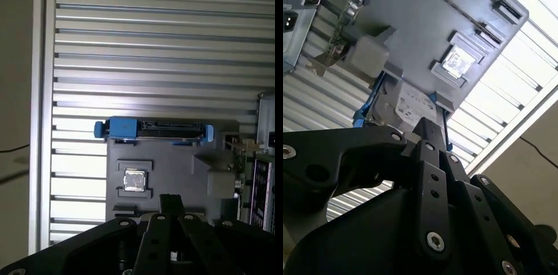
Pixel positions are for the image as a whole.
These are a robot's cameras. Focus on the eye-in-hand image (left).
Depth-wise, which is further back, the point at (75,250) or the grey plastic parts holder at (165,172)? grey plastic parts holder at (165,172)
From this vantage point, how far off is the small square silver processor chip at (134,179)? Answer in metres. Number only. 0.36
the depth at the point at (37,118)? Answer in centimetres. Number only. 38
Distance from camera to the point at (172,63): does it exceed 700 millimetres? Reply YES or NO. NO
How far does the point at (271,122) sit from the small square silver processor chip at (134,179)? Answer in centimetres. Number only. 23
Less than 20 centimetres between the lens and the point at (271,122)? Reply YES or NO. NO
